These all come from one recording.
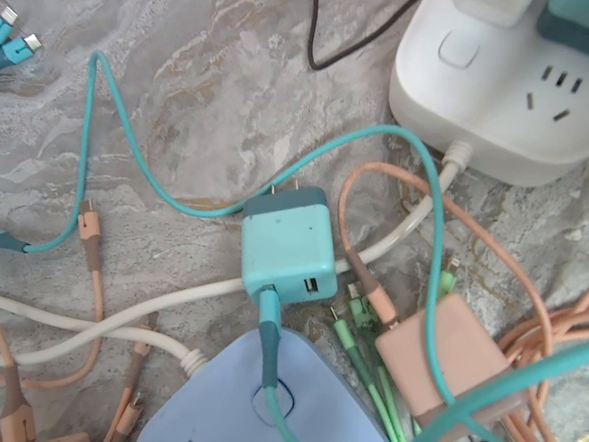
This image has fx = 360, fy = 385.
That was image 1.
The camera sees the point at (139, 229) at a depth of 20.7 cm.
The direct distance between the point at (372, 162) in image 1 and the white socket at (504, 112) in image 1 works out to 5.8 cm.
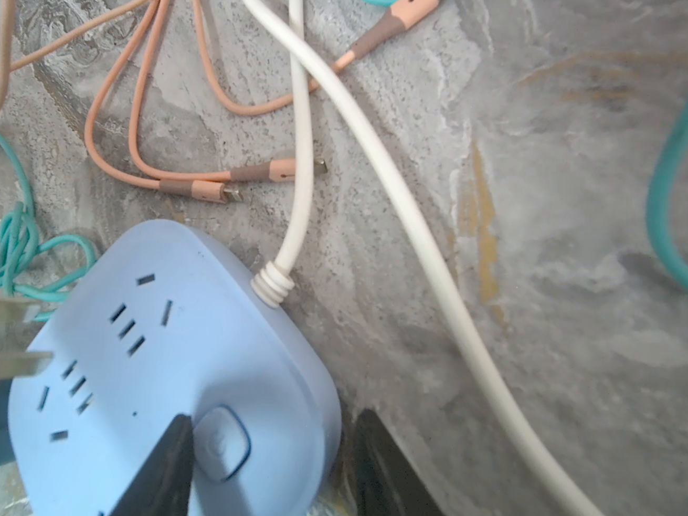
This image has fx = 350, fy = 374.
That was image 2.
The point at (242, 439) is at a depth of 9.2 cm.
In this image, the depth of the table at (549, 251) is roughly 11.9 cm.
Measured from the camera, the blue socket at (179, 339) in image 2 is 9.9 cm away.
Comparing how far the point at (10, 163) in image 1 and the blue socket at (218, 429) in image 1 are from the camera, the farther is the point at (10, 163) in image 1.
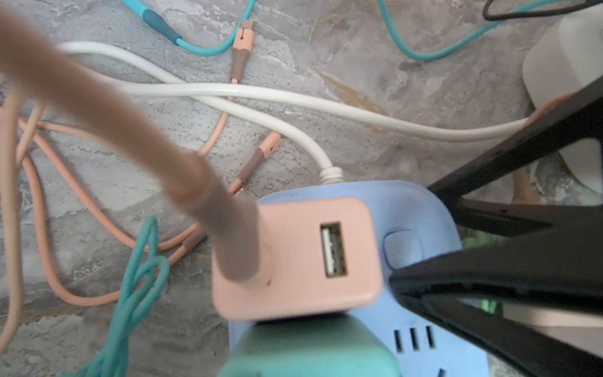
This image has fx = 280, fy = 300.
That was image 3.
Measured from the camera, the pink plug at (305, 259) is 6.4 cm away.
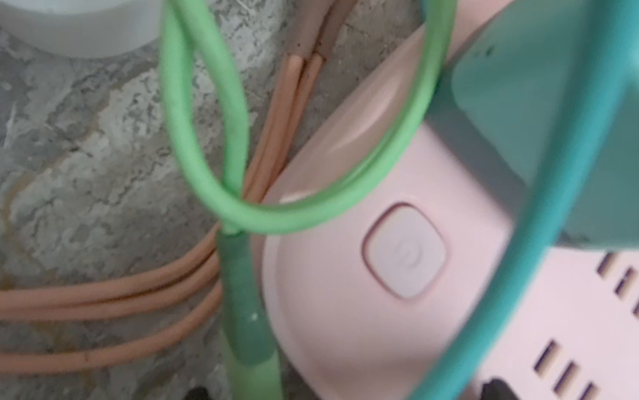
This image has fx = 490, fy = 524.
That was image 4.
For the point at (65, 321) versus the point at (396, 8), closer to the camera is the point at (65, 321).
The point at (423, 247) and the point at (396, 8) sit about 6.9 cm from each other.
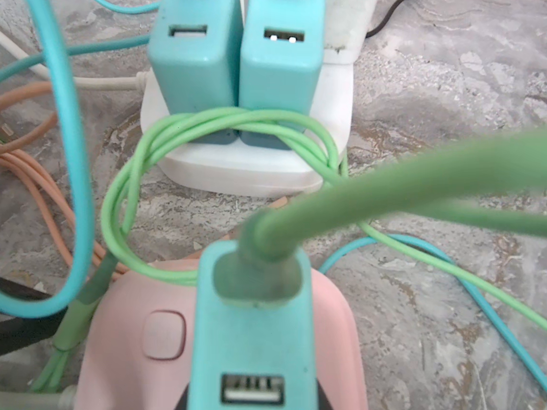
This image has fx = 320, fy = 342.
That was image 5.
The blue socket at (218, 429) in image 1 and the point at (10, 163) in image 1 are 20.7 cm apart.
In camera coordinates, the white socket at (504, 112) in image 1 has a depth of 16.2 cm.
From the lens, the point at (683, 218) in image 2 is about 11.6 cm away.
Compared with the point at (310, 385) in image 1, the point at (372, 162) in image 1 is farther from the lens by 3.3 cm.
